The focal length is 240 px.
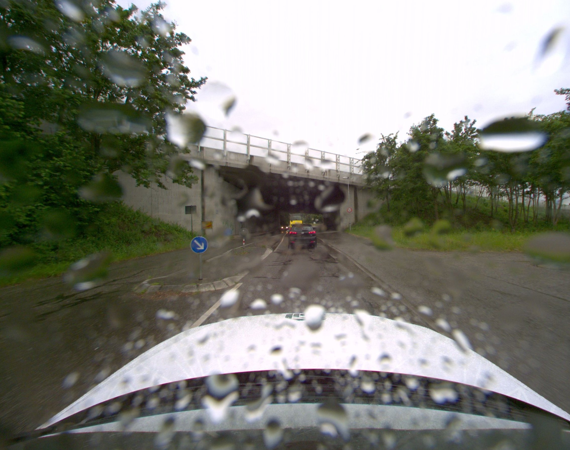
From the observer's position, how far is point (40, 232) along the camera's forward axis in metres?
9.13

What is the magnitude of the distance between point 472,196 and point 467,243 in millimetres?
45429

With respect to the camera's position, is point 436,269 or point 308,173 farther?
point 308,173

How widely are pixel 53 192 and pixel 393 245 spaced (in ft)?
48.6

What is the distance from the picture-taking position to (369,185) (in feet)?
101

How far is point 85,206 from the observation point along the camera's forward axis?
10.7 meters

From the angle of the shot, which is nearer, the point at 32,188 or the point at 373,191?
the point at 32,188

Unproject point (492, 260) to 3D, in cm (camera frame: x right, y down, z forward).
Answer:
(720, 123, 792)

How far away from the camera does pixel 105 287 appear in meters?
6.40

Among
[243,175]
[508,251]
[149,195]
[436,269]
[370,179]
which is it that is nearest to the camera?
[436,269]

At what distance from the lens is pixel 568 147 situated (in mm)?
12436

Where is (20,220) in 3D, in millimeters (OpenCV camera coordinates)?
(-7875, -156, 7931)

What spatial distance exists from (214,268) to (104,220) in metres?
8.78

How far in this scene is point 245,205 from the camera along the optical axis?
124 ft

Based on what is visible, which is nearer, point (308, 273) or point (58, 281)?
point (58, 281)

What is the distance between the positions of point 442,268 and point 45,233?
43.9 ft

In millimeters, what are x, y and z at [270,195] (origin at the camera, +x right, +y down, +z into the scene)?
(-2401, -5422, 45839)

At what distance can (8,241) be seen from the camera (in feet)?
26.7

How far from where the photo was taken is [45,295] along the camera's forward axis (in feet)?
29.2

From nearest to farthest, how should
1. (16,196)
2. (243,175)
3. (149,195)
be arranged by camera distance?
(16,196)
(149,195)
(243,175)

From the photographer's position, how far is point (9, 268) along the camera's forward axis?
8332 mm

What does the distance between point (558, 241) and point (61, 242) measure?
20.7 metres

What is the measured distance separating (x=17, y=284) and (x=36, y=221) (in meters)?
2.63
